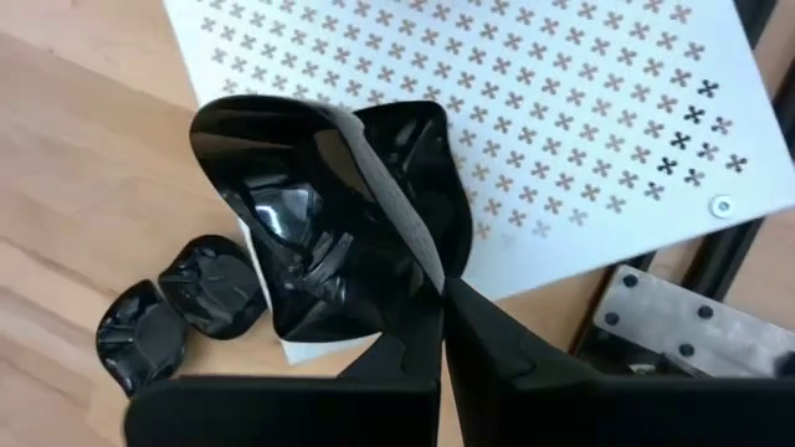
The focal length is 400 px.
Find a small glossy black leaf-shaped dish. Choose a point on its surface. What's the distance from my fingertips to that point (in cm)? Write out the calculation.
Where the fingertips would meet: at (438, 295), depth ~ 10.9 cm
Small glossy black leaf-shaped dish: at (142, 329), depth ~ 34.9 cm
Ahead = object depth - fingertip depth = 34.9 - 10.9 = 24.0 cm
Right of the fingertips ~ -23.6 cm
Down from the fingertips ~ 7.1 cm
Distance = sqrt(ahead**2 + right**2 + down**2) = sqrt(24.0**2 + (-23.6)**2 + 7.1**2) = 34.4 cm
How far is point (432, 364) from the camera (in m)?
0.062
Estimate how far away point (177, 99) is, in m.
0.365
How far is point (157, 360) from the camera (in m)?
0.347
